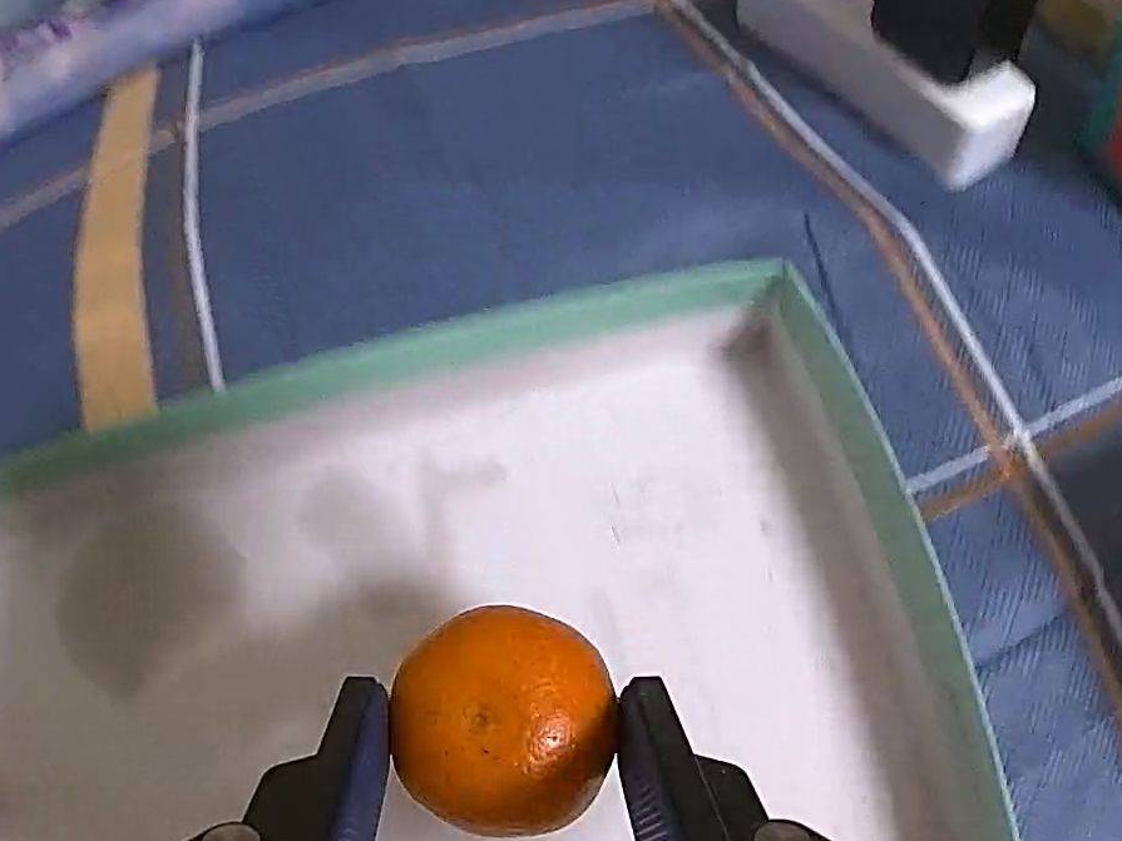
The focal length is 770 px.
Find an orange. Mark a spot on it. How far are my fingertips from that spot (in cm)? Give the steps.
Where the fingertips would meet: pixel (501, 712), depth ≈ 12.9 cm
Orange: pixel (502, 717), depth ≈ 10.7 cm
Forward = object depth − fingertip depth = 10.7 − 12.9 = -2.2 cm
Right of the fingertips ≈ 0.0 cm
Down from the fingertips ≈ -0.5 cm
Total distance = √(forward² + right² + down²) = √((-2.2)² + 0.0² + (-0.5)²) = 2.3 cm
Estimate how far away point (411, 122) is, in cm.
23.6
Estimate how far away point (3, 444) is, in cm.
20.7
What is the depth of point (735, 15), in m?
0.249
